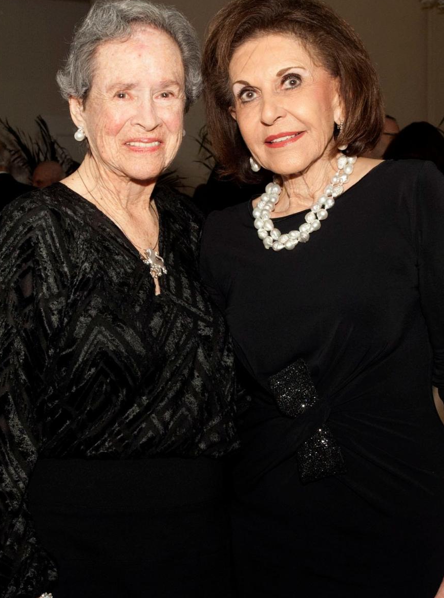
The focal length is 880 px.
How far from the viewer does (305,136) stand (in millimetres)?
1820

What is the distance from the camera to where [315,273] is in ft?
5.86

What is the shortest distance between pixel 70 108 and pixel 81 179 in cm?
16

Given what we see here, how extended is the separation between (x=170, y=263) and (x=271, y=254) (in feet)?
0.71

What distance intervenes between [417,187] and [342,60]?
12.8 inches

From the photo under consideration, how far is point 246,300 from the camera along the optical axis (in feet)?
6.02

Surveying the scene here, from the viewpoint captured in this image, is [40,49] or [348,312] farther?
[40,49]

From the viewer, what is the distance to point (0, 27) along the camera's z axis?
1008 centimetres

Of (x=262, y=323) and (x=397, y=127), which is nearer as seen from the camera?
(x=262, y=323)

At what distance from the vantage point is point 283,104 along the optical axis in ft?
5.94

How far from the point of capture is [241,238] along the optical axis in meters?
1.93

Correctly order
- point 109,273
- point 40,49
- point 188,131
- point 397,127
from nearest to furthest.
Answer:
point 109,273 → point 397,127 → point 188,131 → point 40,49

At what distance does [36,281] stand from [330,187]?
66cm

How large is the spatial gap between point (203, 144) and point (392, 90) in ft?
9.24

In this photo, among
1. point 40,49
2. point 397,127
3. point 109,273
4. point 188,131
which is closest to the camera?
point 109,273

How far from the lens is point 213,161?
8694 millimetres

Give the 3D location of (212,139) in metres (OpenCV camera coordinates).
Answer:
(-0.02, -0.38, 2.14)

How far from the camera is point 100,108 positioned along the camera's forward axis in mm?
1745

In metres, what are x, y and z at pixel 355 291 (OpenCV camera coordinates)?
(0.26, -0.01, 1.73)

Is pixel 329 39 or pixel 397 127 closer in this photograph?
pixel 329 39

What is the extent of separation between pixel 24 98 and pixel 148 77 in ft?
29.2

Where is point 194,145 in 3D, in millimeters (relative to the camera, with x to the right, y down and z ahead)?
(-262, -1455, 8433)

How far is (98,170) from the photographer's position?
1.79 m
